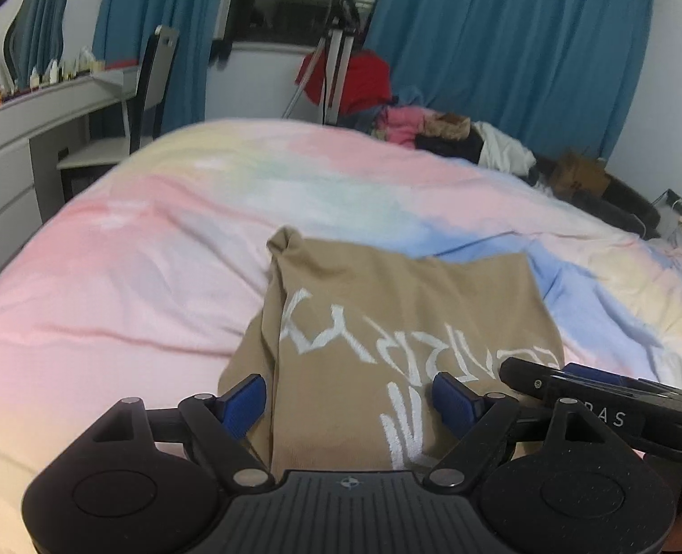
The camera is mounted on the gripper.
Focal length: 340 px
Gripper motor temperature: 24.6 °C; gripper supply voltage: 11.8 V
For this photo, is the pastel bedspread @ [168, 239] or the tan garment @ [404, 311] closer to the camera? The tan garment is nearer.
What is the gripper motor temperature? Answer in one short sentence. The gripper motor temperature is 24.6 °C.
Let me know the depth of point [156, 166]. In inches, please. About 17 inches from the camera.
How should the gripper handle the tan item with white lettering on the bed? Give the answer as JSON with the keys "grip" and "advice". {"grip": "pinch a fold", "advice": "Lift it slowly and avoid catching the bedding underneath."}
Need to know the nearer one: point [265, 19] or point [399, 263]. It looks like point [399, 263] is nearer.
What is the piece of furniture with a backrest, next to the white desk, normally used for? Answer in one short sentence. It is normally used for sitting on.
What's the additional depth of the chair @ [145, 91] compared with point [325, 141] (inches)? The chair @ [145, 91] is 15 inches farther back.
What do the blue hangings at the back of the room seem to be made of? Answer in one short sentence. They seem to be made of fabric.
